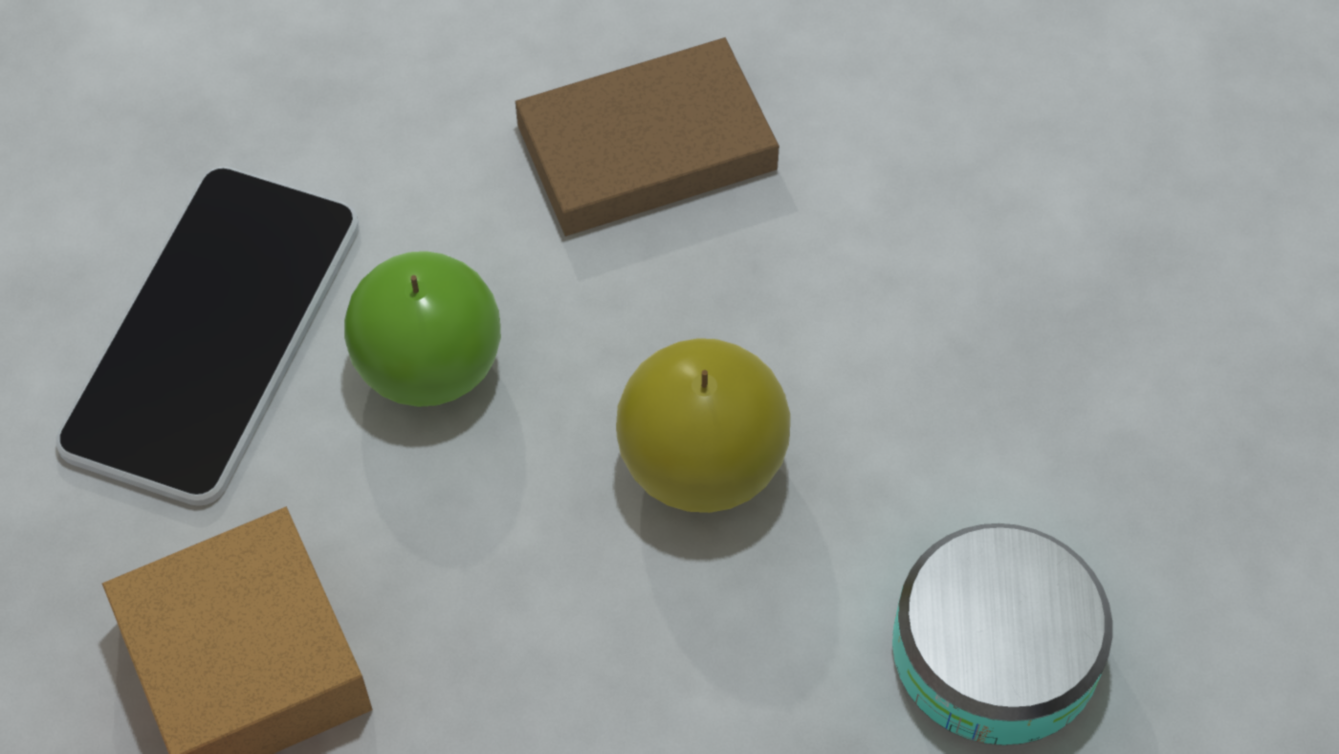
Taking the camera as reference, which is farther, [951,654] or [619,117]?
[619,117]

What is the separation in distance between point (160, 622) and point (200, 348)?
145mm

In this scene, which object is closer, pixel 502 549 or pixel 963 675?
pixel 963 675

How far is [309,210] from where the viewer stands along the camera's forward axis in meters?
1.03

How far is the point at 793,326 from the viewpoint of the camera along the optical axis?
100.8 centimetres

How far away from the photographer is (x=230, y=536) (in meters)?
0.92

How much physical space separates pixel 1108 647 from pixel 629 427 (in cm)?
20.9

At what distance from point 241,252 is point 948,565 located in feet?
1.14

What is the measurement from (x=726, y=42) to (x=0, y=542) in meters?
0.40

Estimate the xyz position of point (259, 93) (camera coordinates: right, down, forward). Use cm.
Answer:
(-19.3, -13.3, 107.2)

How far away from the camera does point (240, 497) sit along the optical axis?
96.6cm

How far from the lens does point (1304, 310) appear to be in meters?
1.01

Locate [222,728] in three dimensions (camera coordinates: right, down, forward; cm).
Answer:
(-17.2, 13.5, 87.5)

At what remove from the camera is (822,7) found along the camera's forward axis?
1098mm

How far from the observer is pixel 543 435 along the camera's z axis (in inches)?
38.62

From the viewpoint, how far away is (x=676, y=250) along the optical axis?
102.8 cm
